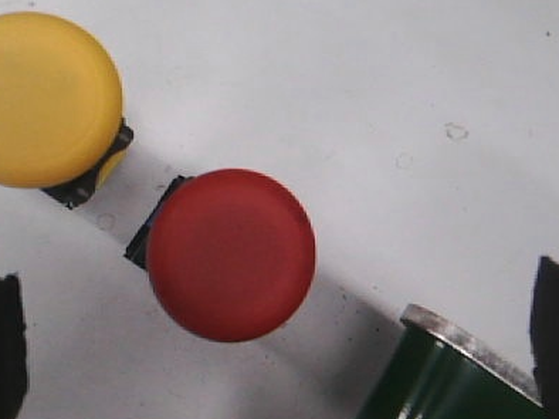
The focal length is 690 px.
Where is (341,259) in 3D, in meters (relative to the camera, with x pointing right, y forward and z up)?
(0.021, 0.240, -0.017)

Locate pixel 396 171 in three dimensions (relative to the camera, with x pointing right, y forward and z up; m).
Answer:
(0.042, 0.247, 0.014)

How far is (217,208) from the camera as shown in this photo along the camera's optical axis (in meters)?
0.157

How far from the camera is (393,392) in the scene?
6.92 inches

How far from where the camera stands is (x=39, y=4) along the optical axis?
0.220 metres

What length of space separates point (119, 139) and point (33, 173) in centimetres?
4.1

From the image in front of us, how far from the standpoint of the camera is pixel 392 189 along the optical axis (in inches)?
9.69

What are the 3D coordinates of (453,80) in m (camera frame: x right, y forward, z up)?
(0.064, 0.254, 0.048)

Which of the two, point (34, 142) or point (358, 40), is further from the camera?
point (358, 40)

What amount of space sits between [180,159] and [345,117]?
6.0 centimetres

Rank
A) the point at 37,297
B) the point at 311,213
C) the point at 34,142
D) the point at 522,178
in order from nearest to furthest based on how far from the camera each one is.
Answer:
the point at 34,142 < the point at 37,297 < the point at 311,213 < the point at 522,178

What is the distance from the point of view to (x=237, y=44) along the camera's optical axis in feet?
0.772

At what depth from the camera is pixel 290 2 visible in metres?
0.241

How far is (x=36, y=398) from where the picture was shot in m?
0.215

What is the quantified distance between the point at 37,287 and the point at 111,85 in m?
0.090

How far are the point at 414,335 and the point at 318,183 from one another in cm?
7.6

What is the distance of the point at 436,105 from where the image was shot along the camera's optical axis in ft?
0.827

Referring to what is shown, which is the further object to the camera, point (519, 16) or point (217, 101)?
point (519, 16)

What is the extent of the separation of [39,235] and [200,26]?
86 millimetres

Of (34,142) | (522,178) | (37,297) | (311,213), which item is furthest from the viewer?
(522,178)

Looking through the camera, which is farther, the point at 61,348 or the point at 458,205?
the point at 458,205

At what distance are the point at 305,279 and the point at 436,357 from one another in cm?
4.0

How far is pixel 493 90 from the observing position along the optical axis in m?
0.258
